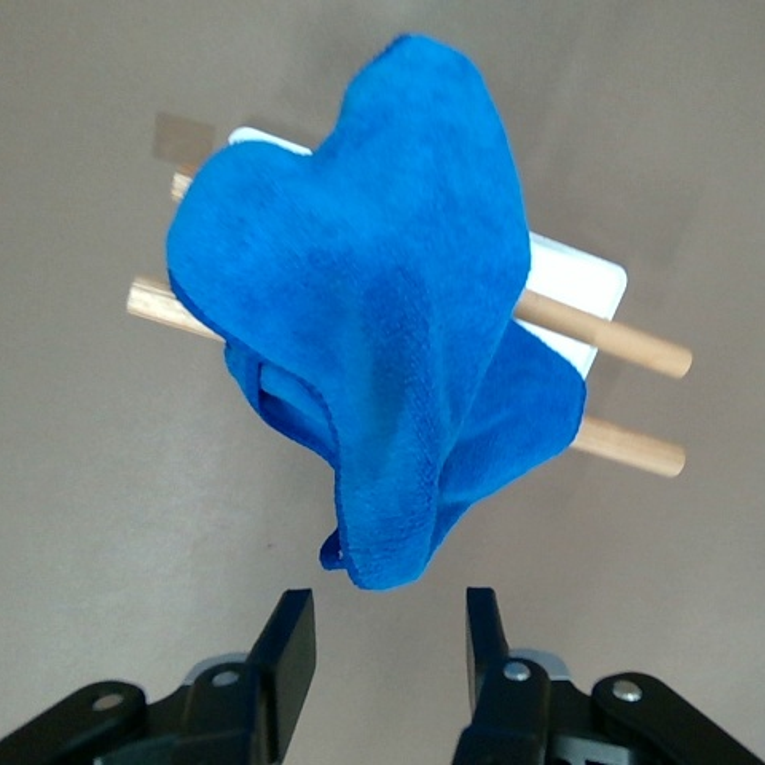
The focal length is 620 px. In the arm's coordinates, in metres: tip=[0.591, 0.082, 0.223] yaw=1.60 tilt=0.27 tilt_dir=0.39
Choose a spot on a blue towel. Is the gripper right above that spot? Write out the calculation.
Blue towel: at (357, 270)
Spot straight below the gripper: (384, 543)
Error right in the picture ≈ -0.004 m
Error up in the picture ≈ 0.085 m
Picture right, in the arm's axes = (cos(yaw), sin(yaw)) = (cos(1.60), sin(1.60)) = (-0.029, 1.000)
Picture up, in the arm's axes = (-sin(yaw), cos(yaw)) = (-1.000, -0.029)
Move = error right × picture right + error up × picture up = -0.004 × (-0.029, 1.000) + 0.085 × (-1.000, -0.029) = (-0.085, -0.006) m
Target = tip + move = (0.591, 0.082) + (-0.085, -0.006) = (0.506, 0.076) m
Distance to move = √((-0.085)² + (-0.006)²) = 0.085 m
Lined up (within 0.02 m)? 0.085 ≥ 0.02, so no
